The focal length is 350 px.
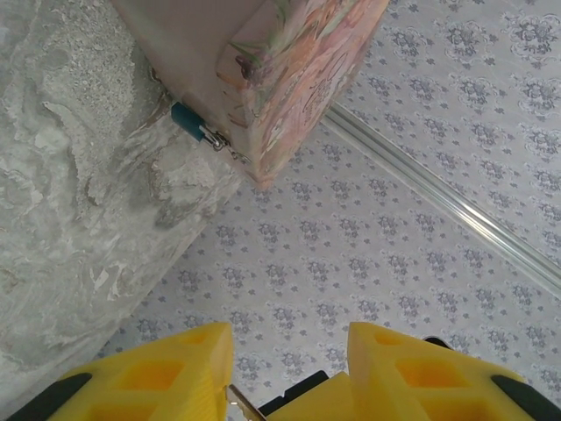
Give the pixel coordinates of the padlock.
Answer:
(190,123)

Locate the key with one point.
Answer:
(238, 401)

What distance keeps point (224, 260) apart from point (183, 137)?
40.3 cm

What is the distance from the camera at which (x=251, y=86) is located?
15.1 cm

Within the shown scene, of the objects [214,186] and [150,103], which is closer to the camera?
[150,103]

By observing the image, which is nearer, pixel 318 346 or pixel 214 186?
pixel 214 186

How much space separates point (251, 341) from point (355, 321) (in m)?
0.213

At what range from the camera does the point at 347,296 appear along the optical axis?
70.8cm

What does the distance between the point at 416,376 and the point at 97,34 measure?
202mm

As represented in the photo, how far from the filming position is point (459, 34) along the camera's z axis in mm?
471

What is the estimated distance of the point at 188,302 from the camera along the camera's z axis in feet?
2.182

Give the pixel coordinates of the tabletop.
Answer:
[71, 202]

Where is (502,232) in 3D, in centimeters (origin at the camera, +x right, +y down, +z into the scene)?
(47.9, 4.8, 74.9)

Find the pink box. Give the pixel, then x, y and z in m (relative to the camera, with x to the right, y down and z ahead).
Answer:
[298, 71], at (0.008, -0.081, 0.200)

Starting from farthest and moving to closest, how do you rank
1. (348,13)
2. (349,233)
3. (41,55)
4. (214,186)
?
(349,233) → (214,186) → (348,13) → (41,55)

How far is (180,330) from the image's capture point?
2.138ft

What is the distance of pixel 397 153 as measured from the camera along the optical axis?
2.507ft

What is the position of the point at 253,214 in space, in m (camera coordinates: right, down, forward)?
(-0.065, 0.007, 0.725)

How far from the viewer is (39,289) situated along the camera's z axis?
0.286 meters

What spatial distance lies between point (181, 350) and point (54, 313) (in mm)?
344

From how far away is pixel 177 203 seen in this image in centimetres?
43.3

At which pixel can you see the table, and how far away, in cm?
[61, 220], 25.0 cm
